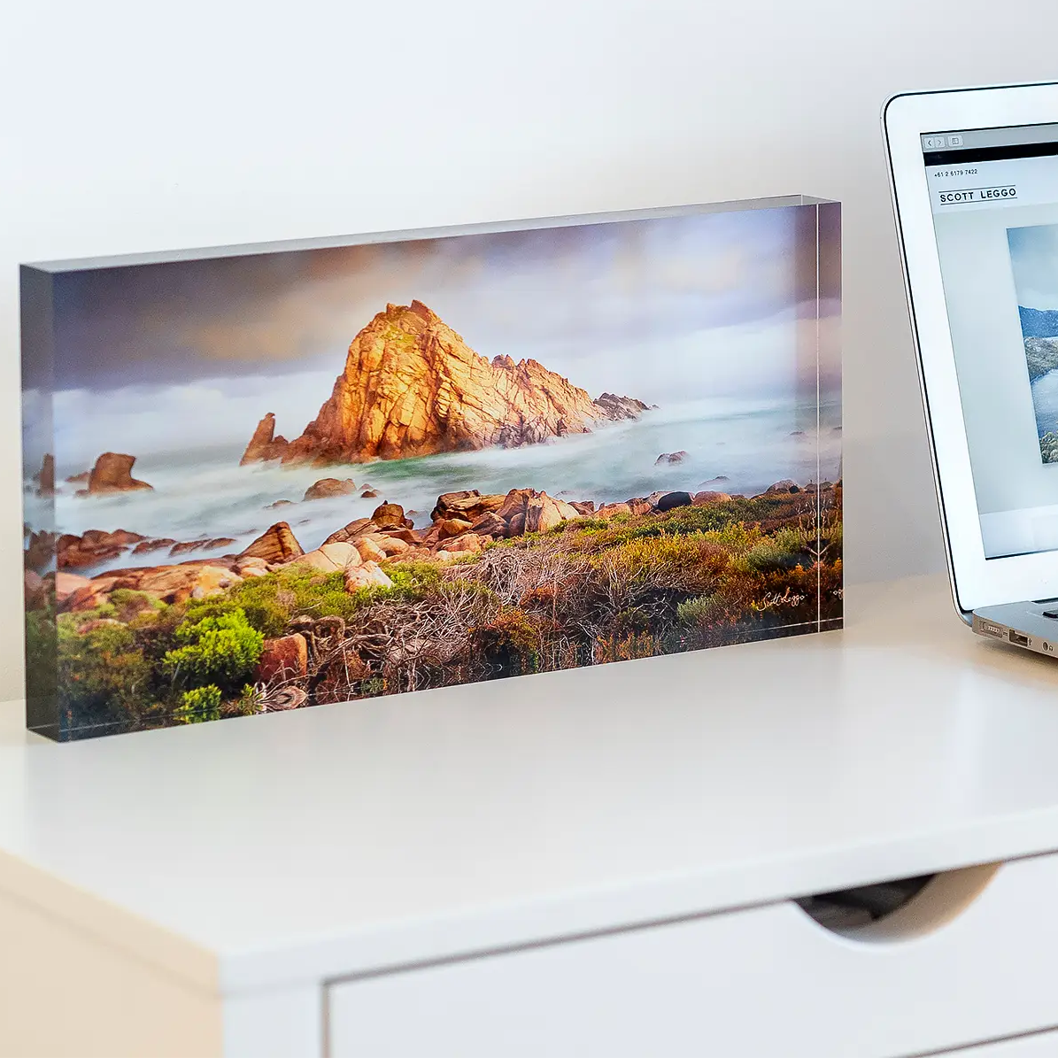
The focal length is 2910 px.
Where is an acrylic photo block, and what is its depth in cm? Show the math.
Pixel: (424, 459)
Edges: (27, 523), (835, 389)
Size in pixels = √((835 − 27)² + (523 − 389)²) = 819 px
Actual size ≈ 32.0 cm
Distance from the camera = focal length × actual size ÷ size in pixels = 2910 × 32.0 ÷ 819 = 113.7 cm
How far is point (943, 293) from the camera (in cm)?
120.5
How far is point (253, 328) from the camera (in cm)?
110.5
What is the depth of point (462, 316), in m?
1.147
